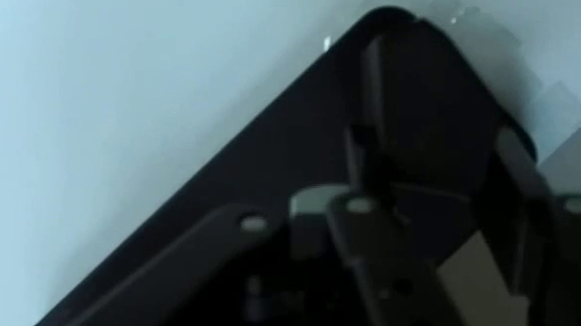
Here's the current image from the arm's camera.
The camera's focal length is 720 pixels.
Of point (450, 313) and point (538, 229), which has the smaller depth?
point (450, 313)
Work out how far point (477, 30) is from the camera's viewpoint. Report lengths in centimetres.
21.9 cm
distance camera point (404, 167)
Report lengths in centimetres.
15.9 cm
Camera-wise, point (453, 116) or point (551, 19), which is closer?
point (453, 116)
